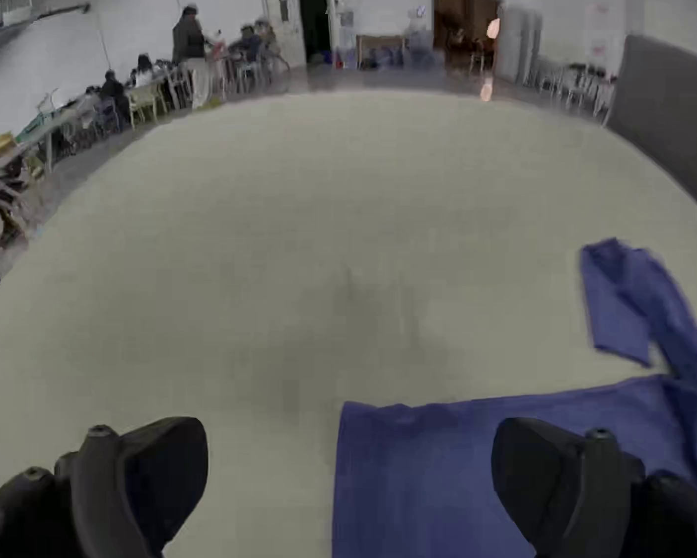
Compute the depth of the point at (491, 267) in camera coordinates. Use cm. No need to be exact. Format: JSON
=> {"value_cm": 23}
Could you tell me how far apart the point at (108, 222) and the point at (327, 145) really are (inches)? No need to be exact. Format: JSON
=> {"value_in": 15}
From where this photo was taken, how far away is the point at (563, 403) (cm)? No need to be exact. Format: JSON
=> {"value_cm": 15}
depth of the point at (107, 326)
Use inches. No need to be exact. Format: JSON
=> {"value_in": 8}
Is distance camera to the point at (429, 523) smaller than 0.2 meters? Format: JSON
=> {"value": true}
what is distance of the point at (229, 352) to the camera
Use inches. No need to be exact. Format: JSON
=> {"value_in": 8}
